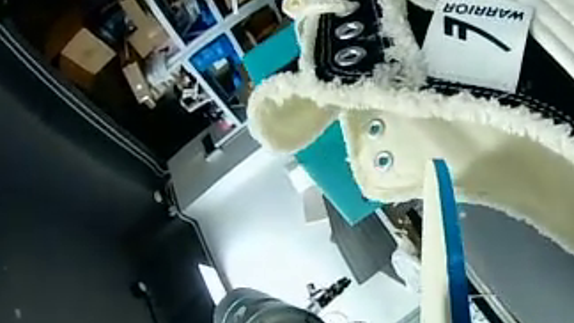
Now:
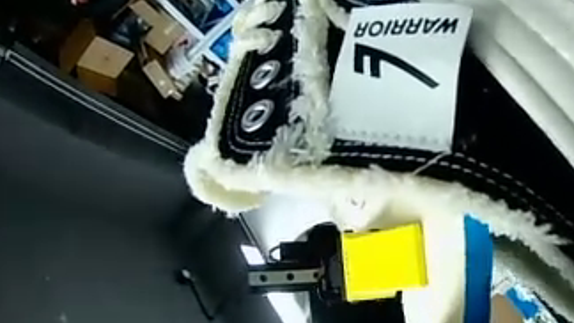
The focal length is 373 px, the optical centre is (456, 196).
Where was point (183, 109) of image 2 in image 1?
[156, 117]
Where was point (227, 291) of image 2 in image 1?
[181, 311]
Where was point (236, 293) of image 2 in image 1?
[190, 314]
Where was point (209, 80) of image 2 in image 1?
[184, 92]
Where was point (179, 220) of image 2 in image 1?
[140, 234]
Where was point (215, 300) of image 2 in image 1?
[168, 319]
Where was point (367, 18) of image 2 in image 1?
[453, 0]
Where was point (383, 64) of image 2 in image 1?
[468, 32]
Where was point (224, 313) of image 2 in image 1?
out of view
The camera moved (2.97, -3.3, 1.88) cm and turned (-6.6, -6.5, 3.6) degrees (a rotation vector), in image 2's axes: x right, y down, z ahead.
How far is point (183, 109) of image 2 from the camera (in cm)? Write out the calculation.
Match in image 1: (156, 117)
Lens distortion: too large to triangulate
Depth ≈ 237.5 cm
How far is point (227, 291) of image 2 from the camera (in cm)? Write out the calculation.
Match in image 1: (181, 311)
Lens distortion: too large to triangulate
Depth ≈ 261.7 cm
